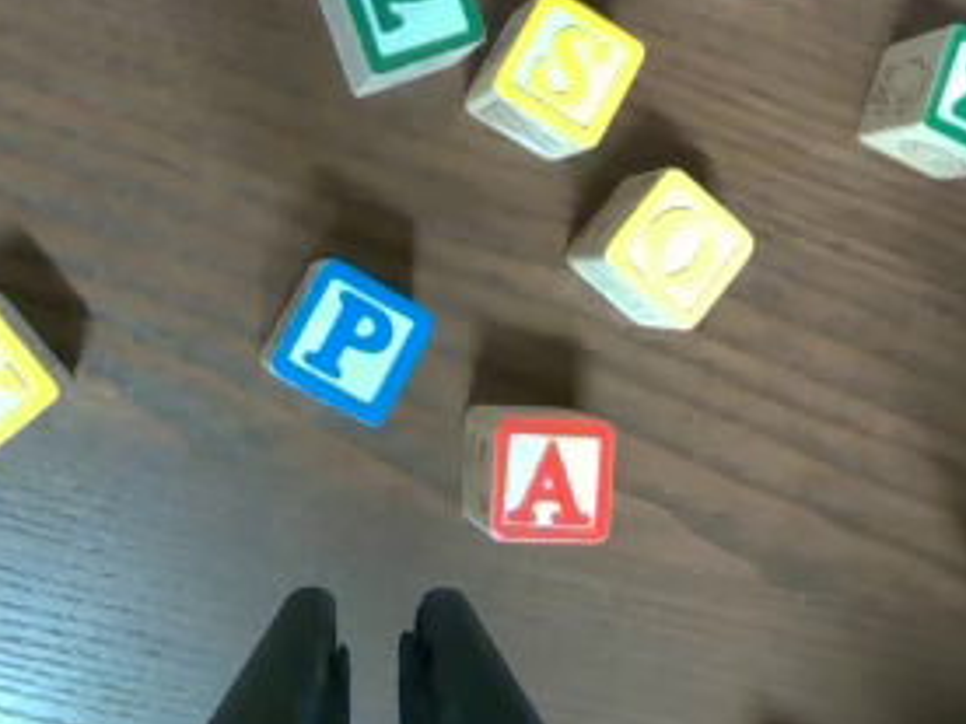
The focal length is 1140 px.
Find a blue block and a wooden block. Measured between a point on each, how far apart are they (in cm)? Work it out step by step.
Blue block: at (351, 337), depth ≈ 26.5 cm
Wooden block: at (960, 89), depth ≈ 29.2 cm
Difference across the image ≈ 16.9 cm
Depth difference = 29.2 - 26.5 = 2.7 cm
Total distance = √(difference across the image² + depth difference²) = √(16.9² + 2.7²) = 17.1 cm
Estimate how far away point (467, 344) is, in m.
0.30
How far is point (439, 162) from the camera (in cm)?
30.0
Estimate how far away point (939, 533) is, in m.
0.32
